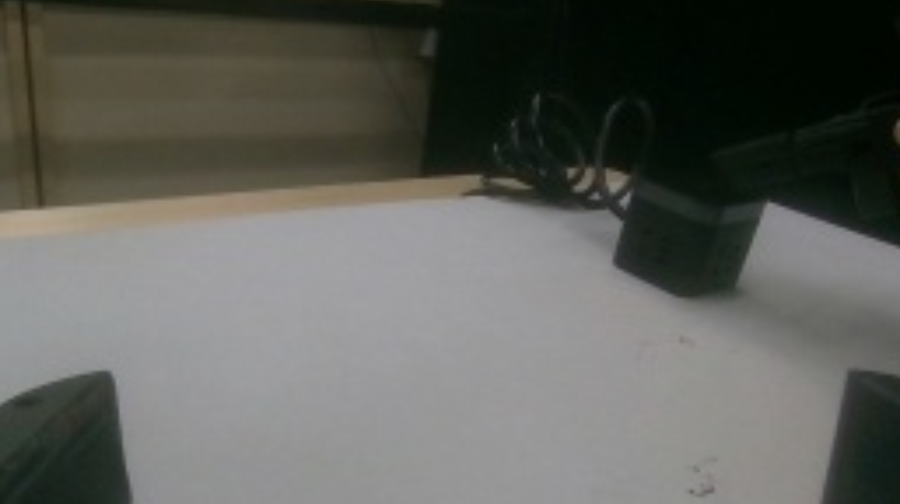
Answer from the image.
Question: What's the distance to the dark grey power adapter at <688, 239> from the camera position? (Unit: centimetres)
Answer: roughly 42.6 centimetres

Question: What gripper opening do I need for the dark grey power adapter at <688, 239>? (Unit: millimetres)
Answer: roughly 72 millimetres

